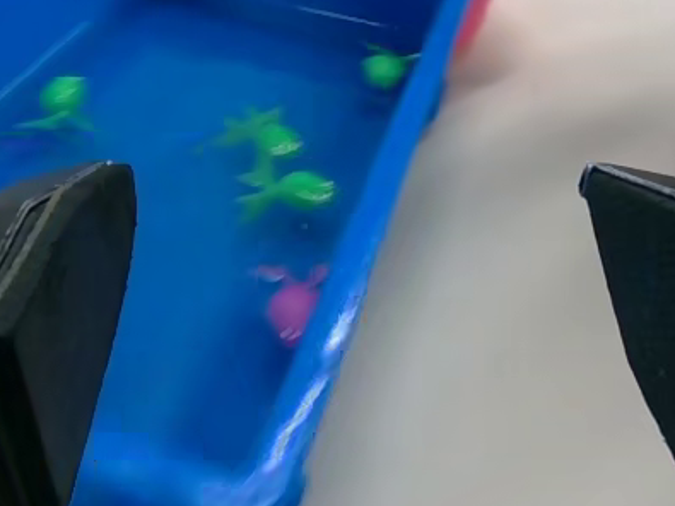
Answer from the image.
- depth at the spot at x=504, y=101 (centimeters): 35.5
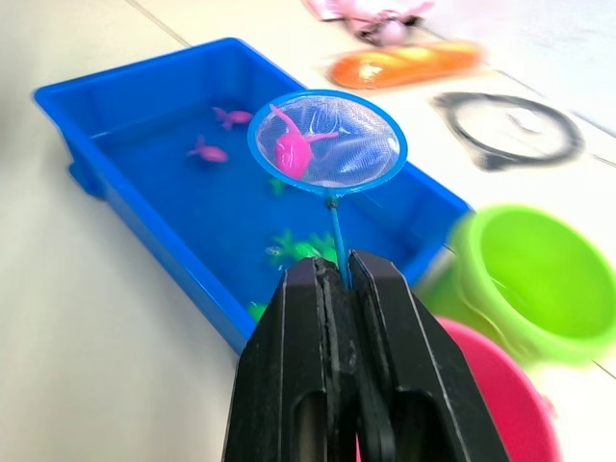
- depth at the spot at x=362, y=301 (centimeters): 7.2
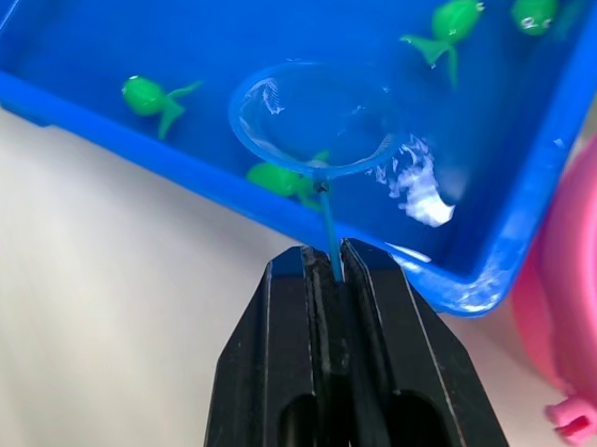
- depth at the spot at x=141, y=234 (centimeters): 22.9
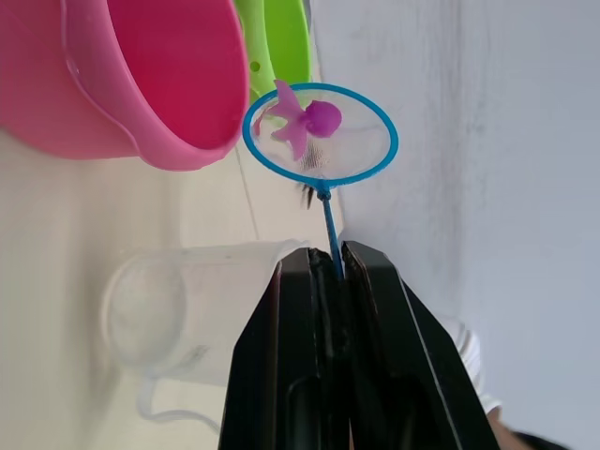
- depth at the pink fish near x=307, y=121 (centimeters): 17.4
